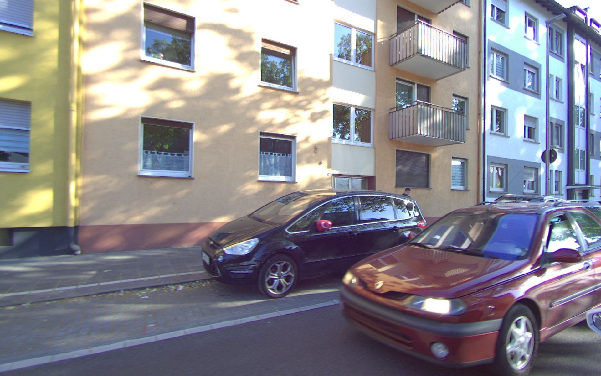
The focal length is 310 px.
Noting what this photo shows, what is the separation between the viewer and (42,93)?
664 centimetres

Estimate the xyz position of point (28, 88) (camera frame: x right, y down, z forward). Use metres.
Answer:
(-5.86, -2.08, 6.57)

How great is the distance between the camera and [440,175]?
13704 mm

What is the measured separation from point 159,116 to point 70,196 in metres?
2.69

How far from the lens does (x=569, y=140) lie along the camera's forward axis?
19.8 m

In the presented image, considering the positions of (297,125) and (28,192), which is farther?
(297,125)

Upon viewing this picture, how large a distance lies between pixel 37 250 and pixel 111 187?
1890 mm

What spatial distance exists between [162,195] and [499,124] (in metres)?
17.1

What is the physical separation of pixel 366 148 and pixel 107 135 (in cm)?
821

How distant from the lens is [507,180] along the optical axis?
54.5 feet

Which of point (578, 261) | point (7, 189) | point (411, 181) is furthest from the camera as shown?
point (411, 181)

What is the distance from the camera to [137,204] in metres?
7.67

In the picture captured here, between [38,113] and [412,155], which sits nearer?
[38,113]

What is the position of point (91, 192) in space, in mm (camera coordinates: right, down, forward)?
(-4943, 42, 7218)

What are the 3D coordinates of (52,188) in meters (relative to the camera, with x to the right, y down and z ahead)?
(-5.48, -0.03, 6.75)

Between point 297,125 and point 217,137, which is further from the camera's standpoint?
point 297,125

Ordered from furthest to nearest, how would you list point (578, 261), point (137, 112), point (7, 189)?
point (137, 112) → point (7, 189) → point (578, 261)

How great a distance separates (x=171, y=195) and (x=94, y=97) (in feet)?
9.11

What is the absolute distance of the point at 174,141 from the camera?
12.5m

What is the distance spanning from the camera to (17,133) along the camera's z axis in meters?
6.74

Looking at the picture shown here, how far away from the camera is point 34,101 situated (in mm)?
6585

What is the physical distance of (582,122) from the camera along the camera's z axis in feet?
69.2

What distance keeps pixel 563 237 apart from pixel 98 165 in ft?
28.8
